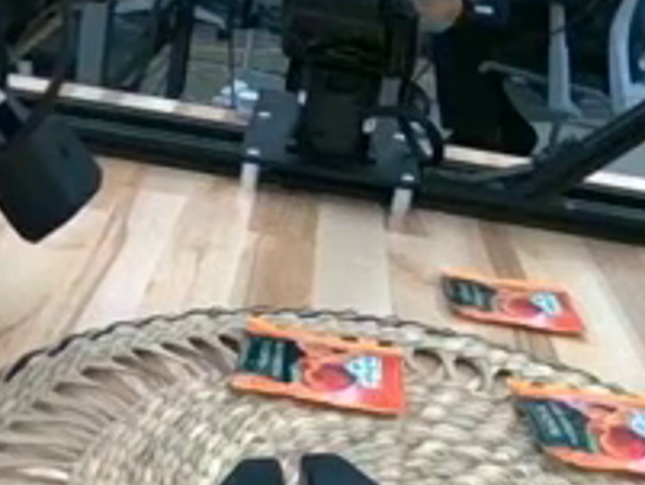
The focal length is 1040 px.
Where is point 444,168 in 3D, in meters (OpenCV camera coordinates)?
(0.096, -0.058, 0.874)

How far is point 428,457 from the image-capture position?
1.532 ft

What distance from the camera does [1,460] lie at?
0.388 m

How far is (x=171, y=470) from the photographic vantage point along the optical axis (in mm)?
409

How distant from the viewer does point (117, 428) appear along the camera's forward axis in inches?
17.02

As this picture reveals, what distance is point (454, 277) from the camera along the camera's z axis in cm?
70.9

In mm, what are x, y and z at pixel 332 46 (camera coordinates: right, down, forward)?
(4, -131, 725)

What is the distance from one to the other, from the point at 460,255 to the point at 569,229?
15.0cm

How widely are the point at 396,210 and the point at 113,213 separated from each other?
228mm

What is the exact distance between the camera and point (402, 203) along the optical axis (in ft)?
2.681

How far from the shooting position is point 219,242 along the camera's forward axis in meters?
0.691

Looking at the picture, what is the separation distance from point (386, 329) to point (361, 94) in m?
0.235

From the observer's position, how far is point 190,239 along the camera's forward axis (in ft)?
2.253

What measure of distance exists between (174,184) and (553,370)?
33.2cm

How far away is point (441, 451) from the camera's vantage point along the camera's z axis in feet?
1.560

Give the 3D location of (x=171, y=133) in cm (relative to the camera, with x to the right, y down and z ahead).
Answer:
(-12.5, -8.8, 84.9)
